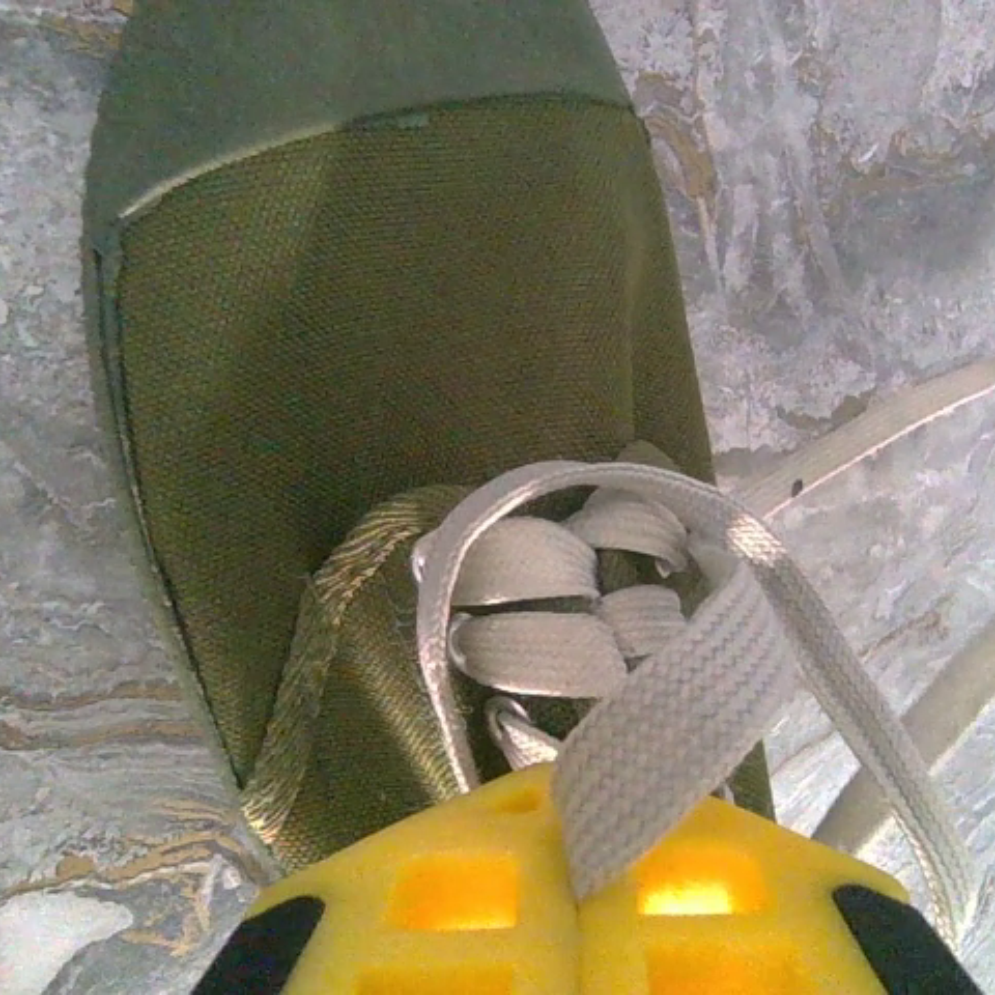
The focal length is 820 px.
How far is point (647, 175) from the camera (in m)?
0.140
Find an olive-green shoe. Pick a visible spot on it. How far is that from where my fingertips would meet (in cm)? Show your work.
Where the fingertips would meet: at (566, 804), depth ≈ 9.3 cm
Olive-green shoe: at (382, 280), depth ≈ 11.5 cm
Forward = object depth − fingertip depth = 11.5 − 9.3 = 2.2 cm
Right of the fingertips ≈ -2.6 cm
Down from the fingertips ≈ -6.6 cm
Distance = √(forward² + right² + down²) = √(2.2² + (-2.6)² + (-6.6)²) = 7.4 cm
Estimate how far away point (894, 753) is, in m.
0.094
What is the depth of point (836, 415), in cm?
22.3
